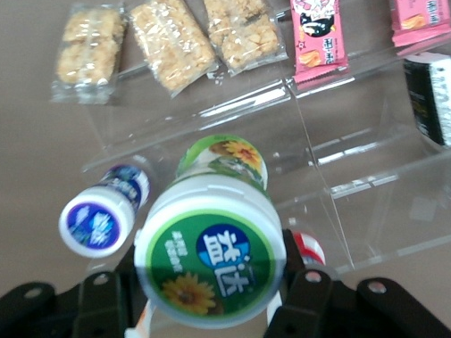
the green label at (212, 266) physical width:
45 millimeters.
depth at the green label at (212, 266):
121 millimeters.
